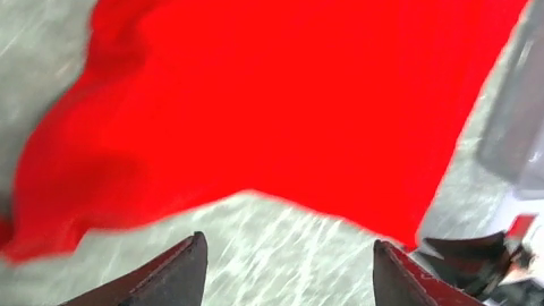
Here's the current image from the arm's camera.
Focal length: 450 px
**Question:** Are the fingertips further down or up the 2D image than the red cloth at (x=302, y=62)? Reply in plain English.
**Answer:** In the 2D image, the fingertips appear further down.

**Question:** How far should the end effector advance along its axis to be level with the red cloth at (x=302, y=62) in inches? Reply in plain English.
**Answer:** Approx. 9.6 inches.

